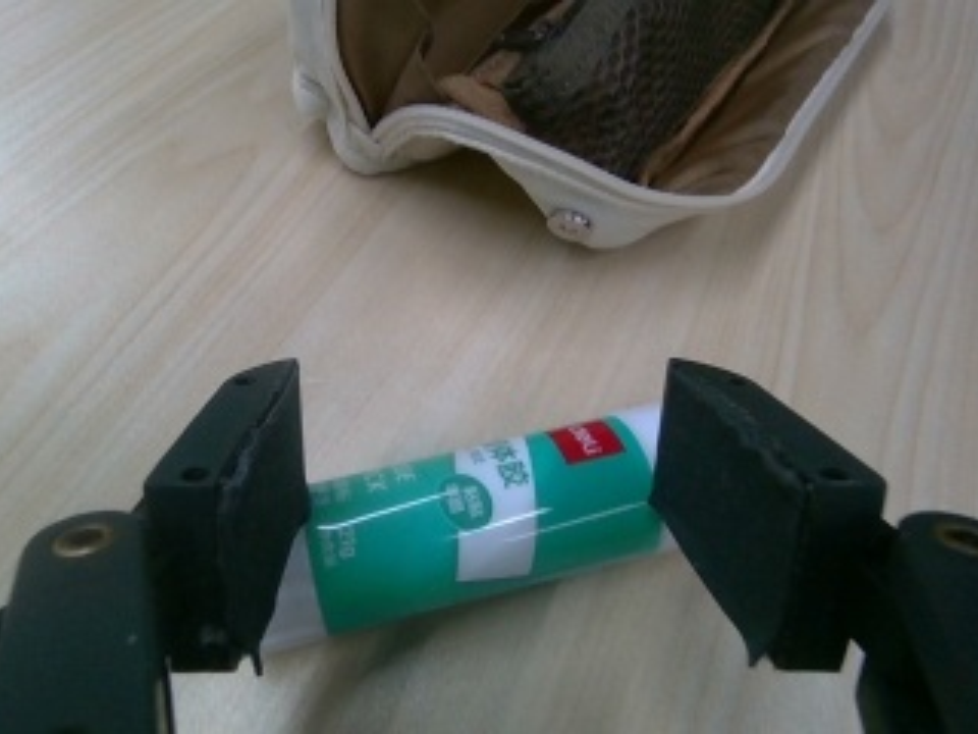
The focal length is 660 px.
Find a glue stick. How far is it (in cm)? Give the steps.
Pixel: (438, 530)
Opposite edges: (443, 456), (478, 598)
Size in the image = √((478 − 443)² + (598 − 456)²) = 146 px
Real size ≈ 2.5 cm
Depth = focal length × real size / size in the image = 660 × 2.5 / 146 = 11.3 cm
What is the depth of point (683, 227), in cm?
17.9
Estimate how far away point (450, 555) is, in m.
0.109
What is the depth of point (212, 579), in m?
0.067
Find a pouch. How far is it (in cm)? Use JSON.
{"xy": [637, 102], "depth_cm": 15.5}
